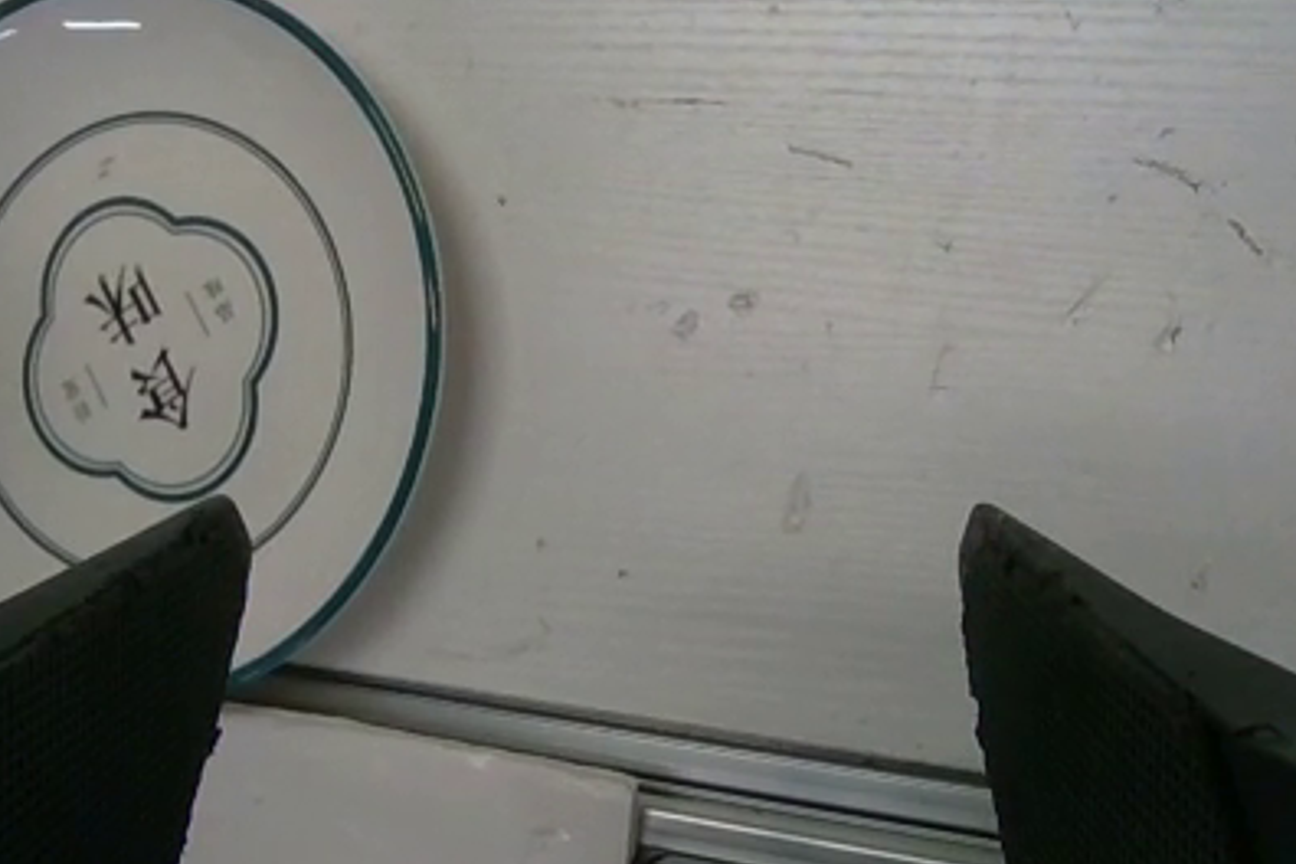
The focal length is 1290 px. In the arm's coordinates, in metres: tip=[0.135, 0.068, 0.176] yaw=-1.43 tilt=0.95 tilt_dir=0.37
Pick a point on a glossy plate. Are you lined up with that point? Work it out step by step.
Glossy plate: at (139, 273)
Where the gripper would land if lowered straight down: (833, 475)
Error right in the image ≈ -0.196 m
Error up in the image ≈ 0.053 m
Image right, in the arm's axes = (cos(yaw), sin(yaw)) = (cos(-1.43), sin(-1.43)) = (0.140, -0.990)
Image up, in the arm's axes = (-sin(yaw), cos(yaw)) = (0.990, 0.140)
Move = error right × image right + error up × image up = -0.196 × (0.140, -0.990) + 0.053 × (0.990, 0.140) = (0.025, 0.201) m
New position = tip + move = (0.135, 0.068) + (0.025, 0.201) = (0.160, 0.269) m
Distance to move = √(0.025² + 0.201²) = 0.203 m
Lined up (within 0.02 m)? 0.203 ≥ 0.02, so no
